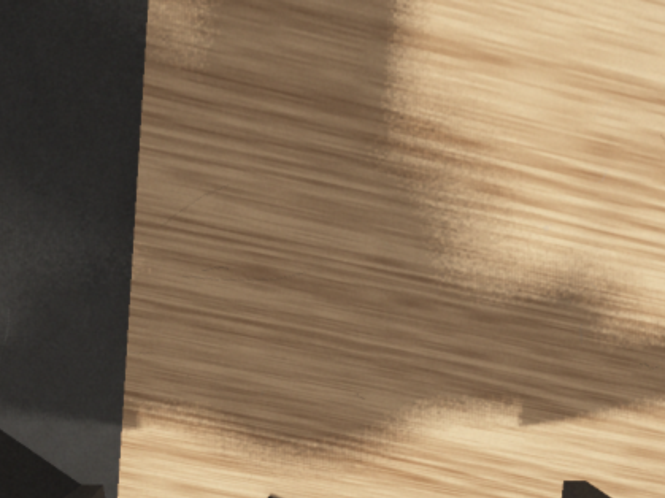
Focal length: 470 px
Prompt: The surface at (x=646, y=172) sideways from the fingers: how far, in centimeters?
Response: Right 7.0cm.

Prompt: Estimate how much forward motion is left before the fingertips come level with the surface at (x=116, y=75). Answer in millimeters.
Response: Around 14mm.

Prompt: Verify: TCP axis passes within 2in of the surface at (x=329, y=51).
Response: No.

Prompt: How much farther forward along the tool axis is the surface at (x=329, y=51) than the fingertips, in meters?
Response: Around 0.012m.

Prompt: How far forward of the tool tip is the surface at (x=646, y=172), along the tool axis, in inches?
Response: Around 0.6in.

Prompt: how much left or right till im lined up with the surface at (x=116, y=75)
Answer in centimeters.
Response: Left 4.7cm.

